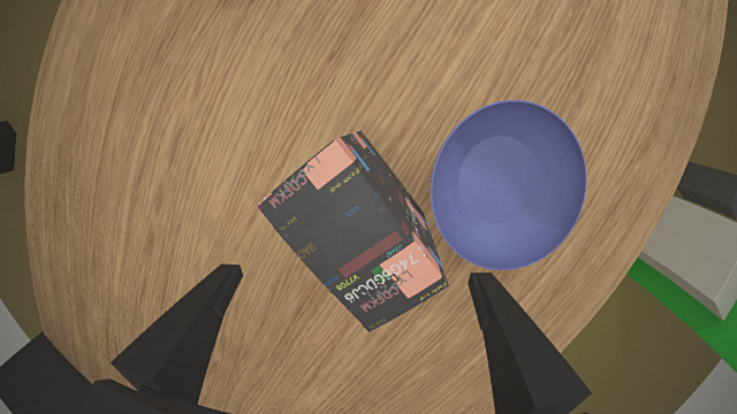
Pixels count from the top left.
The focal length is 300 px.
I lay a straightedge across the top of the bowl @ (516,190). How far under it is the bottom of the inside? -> Around 0.04 metres.
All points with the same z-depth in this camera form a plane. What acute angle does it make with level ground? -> Around 16 degrees.
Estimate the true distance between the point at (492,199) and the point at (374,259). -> Around 0.18 metres.
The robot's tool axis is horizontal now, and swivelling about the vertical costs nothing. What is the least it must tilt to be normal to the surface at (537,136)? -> Around 49 degrees.
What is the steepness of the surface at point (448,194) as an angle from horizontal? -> Around 41 degrees.
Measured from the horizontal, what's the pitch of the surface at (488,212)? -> Around 0 degrees.
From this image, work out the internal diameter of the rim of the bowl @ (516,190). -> Around 0.15 metres.
